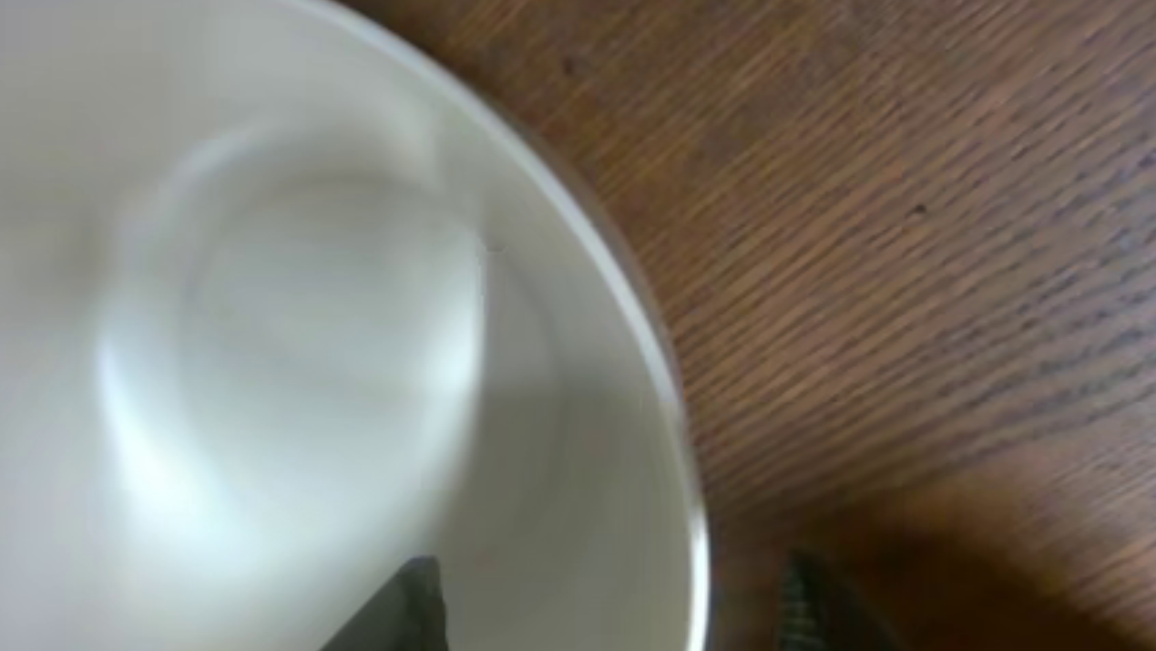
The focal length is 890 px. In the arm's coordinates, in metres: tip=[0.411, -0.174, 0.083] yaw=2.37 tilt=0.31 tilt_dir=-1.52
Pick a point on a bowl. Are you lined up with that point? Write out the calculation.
Bowl: pixel (203, 335)
Going straight down, the gripper lands at: (692, 358)
Offset right in the picture ≈ -0.116 m
Offset up in the picture ≈ -0.004 m
Picture right, in the arm's axes = (cos(yaw), sin(yaw)) = (cos(2.37), sin(2.37)) = (-0.717, 0.697)
Picture up, in the arm's axes = (-sin(yaw), cos(yaw)) = (-0.697, -0.717)
Move = offset right × picture right + offset up × picture up = -0.116 × (-0.717, 0.697) + (-0.004) × (-0.697, -0.717) = (0.086, -0.078) m
Target = tip + move = (0.411, -0.174) + (0.086, -0.078) = (0.497, -0.252) m
Length of the move = √(0.086² + (-0.078)²) = 0.116 m
Lined up (within 0.02 m)? 0.116 ≥ 0.02, so no
